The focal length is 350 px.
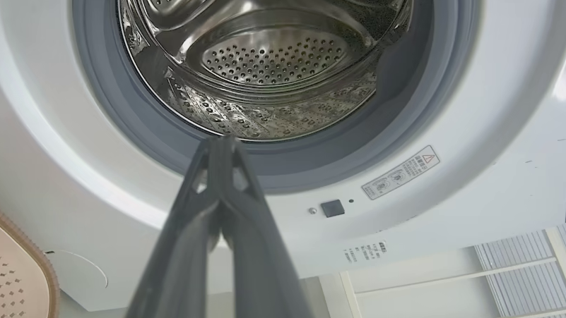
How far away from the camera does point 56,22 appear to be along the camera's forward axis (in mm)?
278

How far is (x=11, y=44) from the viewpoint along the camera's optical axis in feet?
0.934

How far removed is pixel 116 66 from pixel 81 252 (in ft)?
0.922

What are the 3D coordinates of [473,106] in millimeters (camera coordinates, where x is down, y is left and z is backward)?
(-48, -171, -339)

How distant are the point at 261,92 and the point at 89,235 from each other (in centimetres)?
45.1

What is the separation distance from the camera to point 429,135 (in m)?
0.360

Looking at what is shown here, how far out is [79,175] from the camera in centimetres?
36.9

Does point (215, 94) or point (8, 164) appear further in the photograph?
point (215, 94)

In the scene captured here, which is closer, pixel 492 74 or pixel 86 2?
pixel 86 2

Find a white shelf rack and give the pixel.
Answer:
[485, 305]

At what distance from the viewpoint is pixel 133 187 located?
0.403 meters

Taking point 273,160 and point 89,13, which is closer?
point 89,13

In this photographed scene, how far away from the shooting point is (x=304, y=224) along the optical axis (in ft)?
1.436

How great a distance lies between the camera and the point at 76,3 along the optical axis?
0.877 feet

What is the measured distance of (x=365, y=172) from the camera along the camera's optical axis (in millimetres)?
391

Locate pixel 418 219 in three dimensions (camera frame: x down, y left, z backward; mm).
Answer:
(64, -143, -406)

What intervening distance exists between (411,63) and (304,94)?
413mm

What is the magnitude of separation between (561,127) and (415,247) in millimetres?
188

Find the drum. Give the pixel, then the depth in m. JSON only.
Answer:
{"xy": [265, 17], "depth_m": 0.650}
